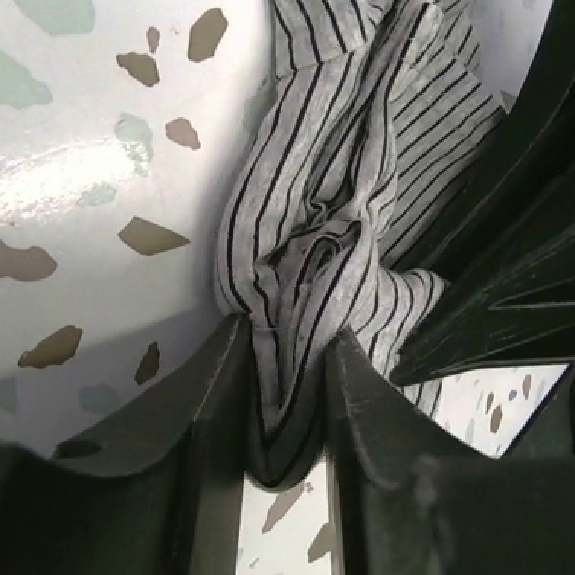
the fabric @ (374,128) L/R of the jaws: Right
end effector approach distance the fabric: 4.4 centimetres
